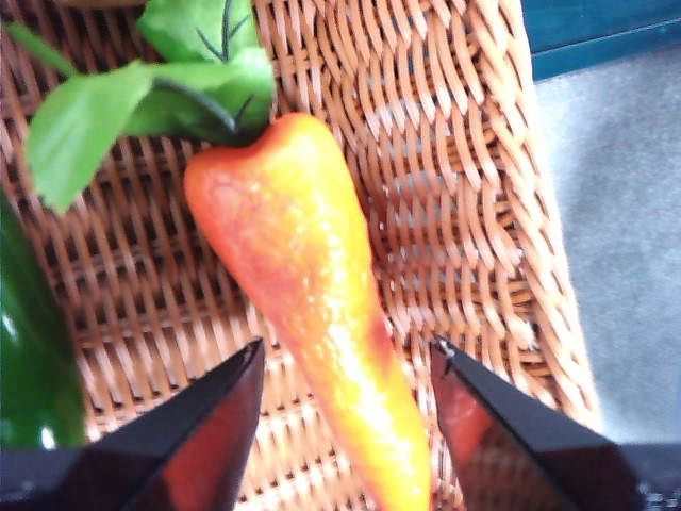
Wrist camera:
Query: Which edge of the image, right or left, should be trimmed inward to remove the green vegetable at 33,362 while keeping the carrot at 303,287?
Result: Left.
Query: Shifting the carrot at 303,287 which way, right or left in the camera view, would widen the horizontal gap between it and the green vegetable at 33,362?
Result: Right.
